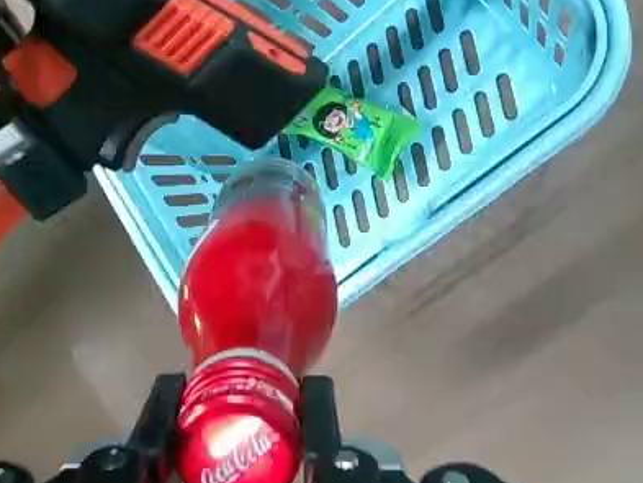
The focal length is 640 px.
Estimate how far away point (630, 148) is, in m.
0.465
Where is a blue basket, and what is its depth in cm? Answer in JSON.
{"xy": [452, 7], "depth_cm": 52.1}
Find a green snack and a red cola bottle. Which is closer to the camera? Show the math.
Green snack: at (365, 131), depth ≈ 51.2 cm
Red cola bottle: at (259, 287), depth ≈ 17.2 cm
Compare the depths: 17.2 < 51.2
Answer: red cola bottle
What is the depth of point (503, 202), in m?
0.503
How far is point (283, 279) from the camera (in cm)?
17.7
